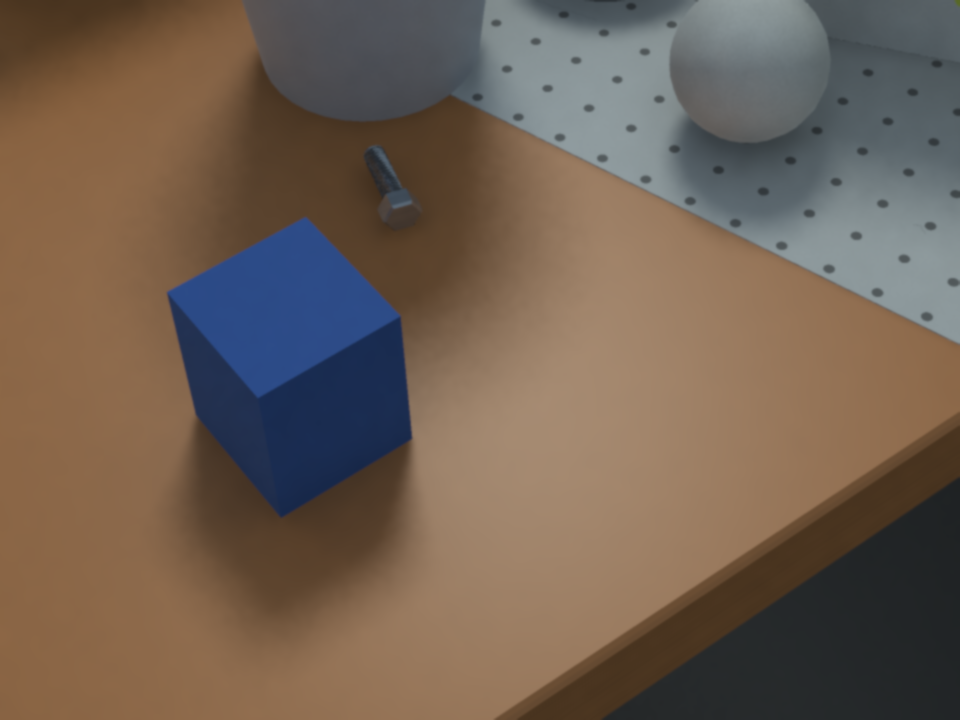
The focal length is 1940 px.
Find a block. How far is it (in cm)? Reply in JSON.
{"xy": [293, 364], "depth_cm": 41.5}
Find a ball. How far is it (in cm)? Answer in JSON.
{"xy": [749, 66], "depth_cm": 48.4}
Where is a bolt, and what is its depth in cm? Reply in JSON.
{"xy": [390, 189], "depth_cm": 49.9}
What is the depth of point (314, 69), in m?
0.510
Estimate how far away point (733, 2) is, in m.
0.489
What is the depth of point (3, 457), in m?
0.457
